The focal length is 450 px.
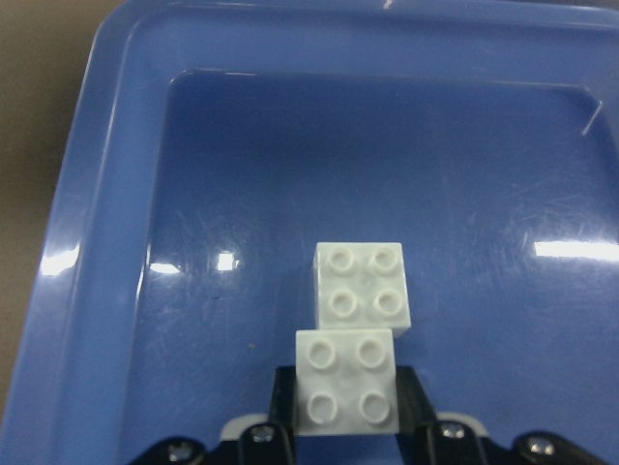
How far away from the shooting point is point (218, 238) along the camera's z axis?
185 mm

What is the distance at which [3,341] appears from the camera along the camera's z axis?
164 millimetres

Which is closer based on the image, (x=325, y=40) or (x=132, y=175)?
(x=132, y=175)

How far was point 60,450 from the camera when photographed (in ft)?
0.433

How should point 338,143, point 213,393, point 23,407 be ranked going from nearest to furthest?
point 23,407 < point 213,393 < point 338,143

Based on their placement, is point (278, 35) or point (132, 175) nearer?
point (132, 175)

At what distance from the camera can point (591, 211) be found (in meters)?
0.203

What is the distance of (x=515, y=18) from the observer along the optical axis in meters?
0.208

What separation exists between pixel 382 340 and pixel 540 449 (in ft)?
0.187

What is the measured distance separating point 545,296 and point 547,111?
0.098 meters

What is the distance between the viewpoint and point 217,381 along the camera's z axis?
0.532 feet

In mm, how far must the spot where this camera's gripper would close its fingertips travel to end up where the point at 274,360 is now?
28

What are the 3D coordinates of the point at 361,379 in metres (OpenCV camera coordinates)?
(0.016, 0.047, 0.145)

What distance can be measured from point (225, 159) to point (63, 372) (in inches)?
4.17

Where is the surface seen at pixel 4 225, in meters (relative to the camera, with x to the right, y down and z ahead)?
(-0.125, -0.003, 0.182)

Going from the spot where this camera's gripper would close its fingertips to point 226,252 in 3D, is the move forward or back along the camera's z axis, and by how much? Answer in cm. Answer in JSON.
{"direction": "forward", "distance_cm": 2.3}

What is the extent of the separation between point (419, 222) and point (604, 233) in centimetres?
8.4

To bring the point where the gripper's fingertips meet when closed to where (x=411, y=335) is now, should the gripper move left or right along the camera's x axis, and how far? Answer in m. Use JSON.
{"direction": "right", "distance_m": 0.027}

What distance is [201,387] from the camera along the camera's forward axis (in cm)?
16.1

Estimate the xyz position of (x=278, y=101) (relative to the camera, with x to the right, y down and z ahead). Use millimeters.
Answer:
(-16, -63, 216)

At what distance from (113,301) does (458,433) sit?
0.402 feet

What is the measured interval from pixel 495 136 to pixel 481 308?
87mm

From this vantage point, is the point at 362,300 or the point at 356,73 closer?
the point at 362,300

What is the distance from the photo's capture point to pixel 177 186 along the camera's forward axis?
19.3 cm

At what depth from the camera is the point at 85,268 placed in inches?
5.88

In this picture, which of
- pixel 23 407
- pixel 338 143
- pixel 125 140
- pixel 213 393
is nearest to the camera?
pixel 23 407

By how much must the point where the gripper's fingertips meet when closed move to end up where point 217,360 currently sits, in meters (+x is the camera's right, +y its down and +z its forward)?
(-0.046, -0.011, 0.005)
